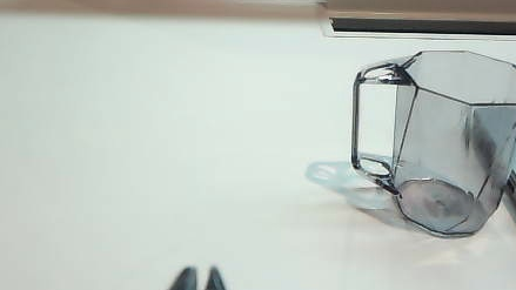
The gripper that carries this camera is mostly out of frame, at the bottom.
How far is it, along the gripper's heading, from the fingertips to the cup seen at (x=450, y=141), in millimeters? Answer in JSON.
Answer: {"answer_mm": 193}
Tell me the sideways distance I'd have to cover to line up with the cup seen at (x=450, y=141). Answer in millimeters. Answer in JSON. Use signs: + is right.
Answer: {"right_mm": 124}
